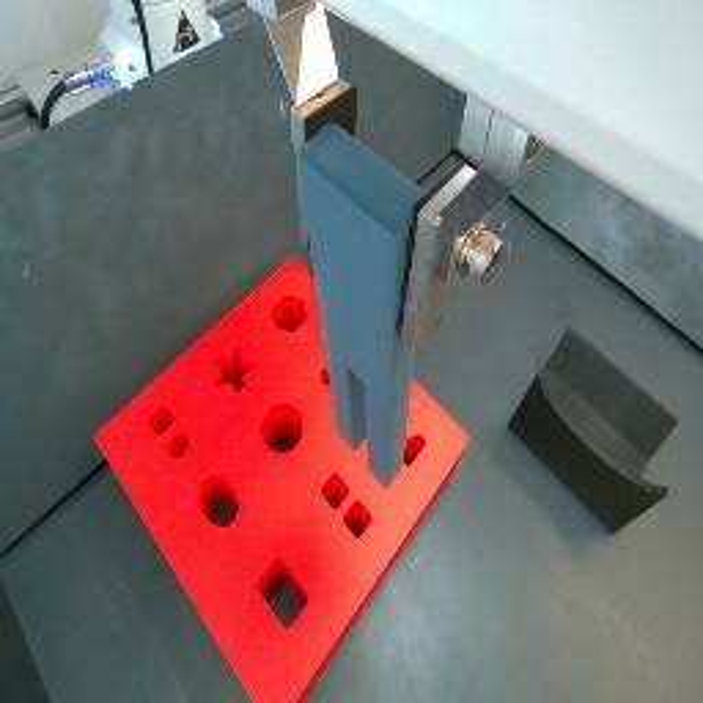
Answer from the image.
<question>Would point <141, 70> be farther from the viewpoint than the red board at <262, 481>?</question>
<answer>yes</answer>
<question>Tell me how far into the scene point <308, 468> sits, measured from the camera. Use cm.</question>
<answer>35.7 centimetres</answer>
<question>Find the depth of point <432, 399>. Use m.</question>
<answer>0.390 metres</answer>
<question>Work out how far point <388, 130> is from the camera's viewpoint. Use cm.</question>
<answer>53.9 centimetres</answer>
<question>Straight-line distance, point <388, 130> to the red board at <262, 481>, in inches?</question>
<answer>14.5 inches</answer>
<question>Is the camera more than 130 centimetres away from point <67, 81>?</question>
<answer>no</answer>
